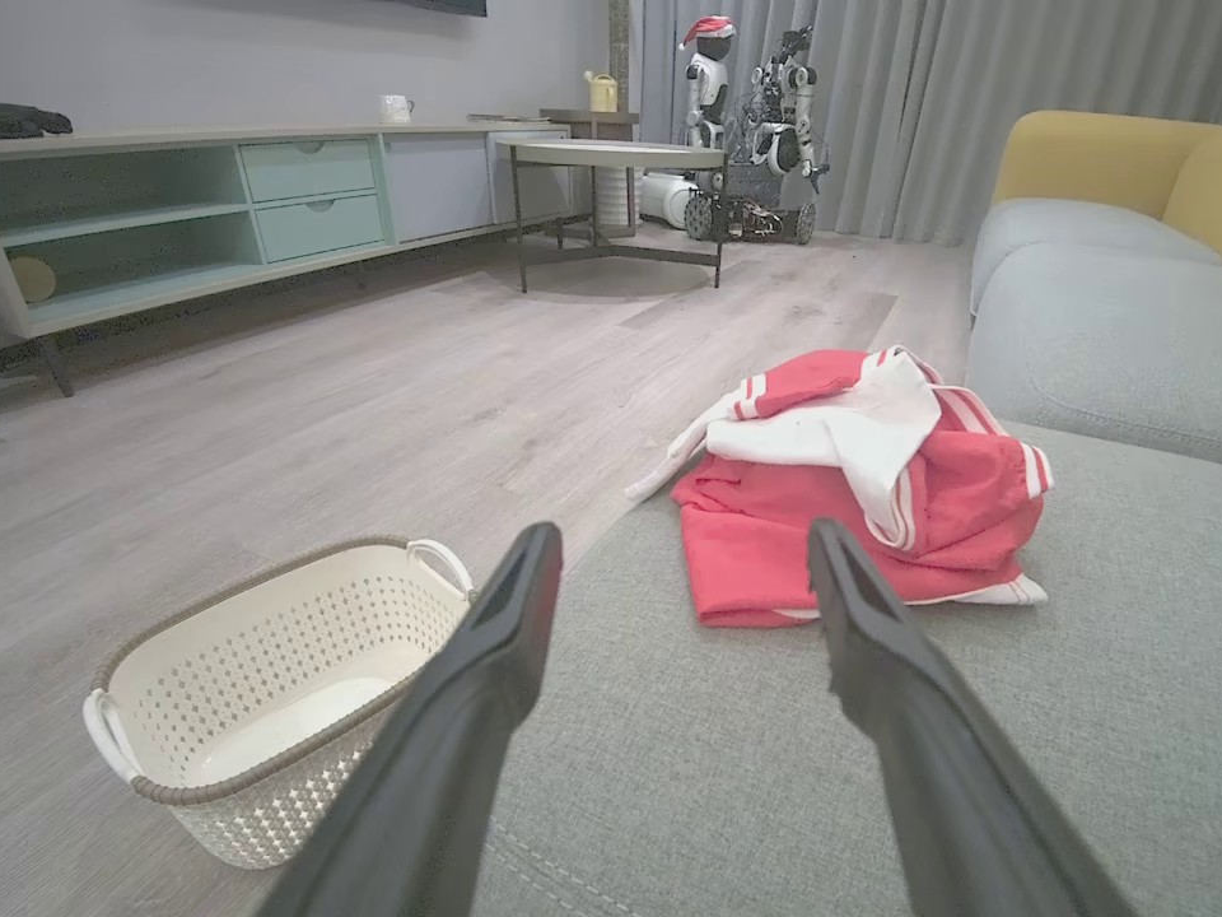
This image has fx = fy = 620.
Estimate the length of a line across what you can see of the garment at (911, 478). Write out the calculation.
Real span ≈ 19.6 cm
Edges: (674, 500), (1048, 466)
Span in the image = √((1048 - 674)² + (500 - 466)²) = 376 px
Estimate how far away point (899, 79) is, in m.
3.22
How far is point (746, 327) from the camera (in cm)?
192.3
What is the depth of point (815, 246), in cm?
317.6
